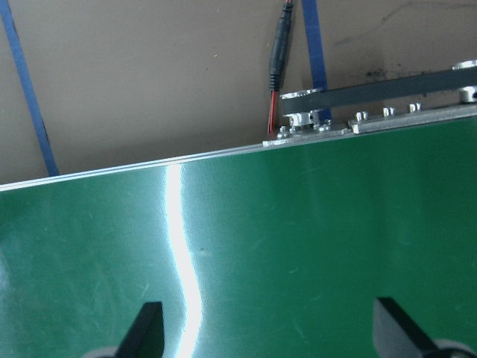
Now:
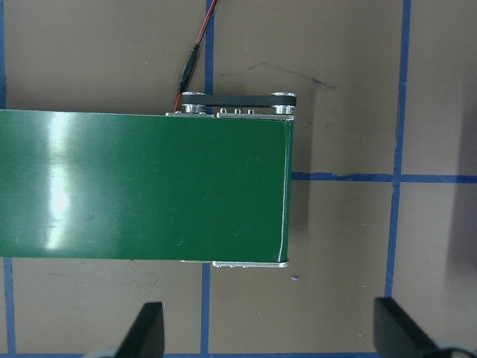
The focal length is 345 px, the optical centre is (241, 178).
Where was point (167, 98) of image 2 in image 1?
[256, 106]
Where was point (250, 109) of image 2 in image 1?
[411, 101]
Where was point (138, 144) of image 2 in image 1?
[229, 199]
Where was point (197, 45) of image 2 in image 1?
[290, 4]
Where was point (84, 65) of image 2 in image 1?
[133, 82]
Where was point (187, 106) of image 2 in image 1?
[293, 116]
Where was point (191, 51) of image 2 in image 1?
[281, 18]
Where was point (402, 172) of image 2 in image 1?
out of view
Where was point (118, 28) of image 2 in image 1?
[165, 14]
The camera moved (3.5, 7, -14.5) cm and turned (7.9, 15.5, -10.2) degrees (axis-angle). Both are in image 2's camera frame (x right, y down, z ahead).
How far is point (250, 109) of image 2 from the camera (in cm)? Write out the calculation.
Match in image 1: (411, 101)
Lens distortion: small
Corrected for the turn = (411, 101) rotated by (-7.9, -15.5, 10.2) degrees = (311, 174)
Parallax in y = 174 - 109 = 65 px
Pixels from centre = 174 - 178 = -4 px
Depth = (focal length * move down - pixels from centre * move ahead) / parallax = (345 * 7 - (-4) * (-14.5)) / 65 = (2415 - 58) / 65 = 2357 / 65 = 36.3 cm
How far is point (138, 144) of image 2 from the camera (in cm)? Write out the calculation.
Match in image 1: (229, 199)
Lens distortion: small
Corrected for the turn = (229, 199) rotated by (-7.9, -15.5, 10.2) degrees = (123, 238)
Parallax in y = 238 - 144 = 94 px
Pixels from centre = 238 - 178 = 60 px
Depth = (focal length * move down - pixels from centre * move ahead) / parallax = (345 * 7 - 60 * (-14.5)) / 94 = (2415 - (-870)) / 94 = 3285 / 94 = 34.9 cm
